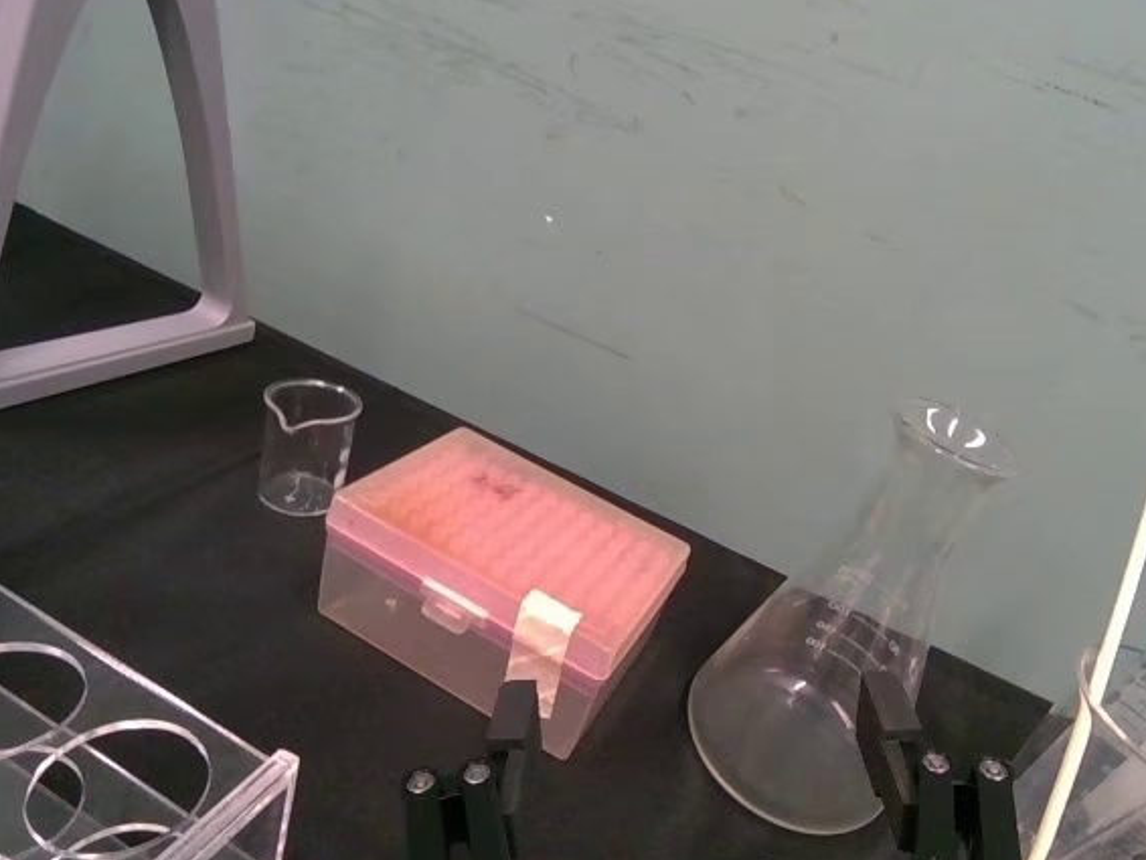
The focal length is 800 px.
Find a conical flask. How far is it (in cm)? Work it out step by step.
Position in the image: (776, 695)
Edge pixels: (760, 815), (920, 402)
Span in pixels = sqrt((920 - 760)^2 + (815 - 402)^2) = 443 px
True span: about 15.7 cm
Depth = focal length * true span / span in pixels = 800 * 15.7 / 443 = 28.4 cm
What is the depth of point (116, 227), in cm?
85.2
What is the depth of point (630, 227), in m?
0.669
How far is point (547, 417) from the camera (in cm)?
75.9
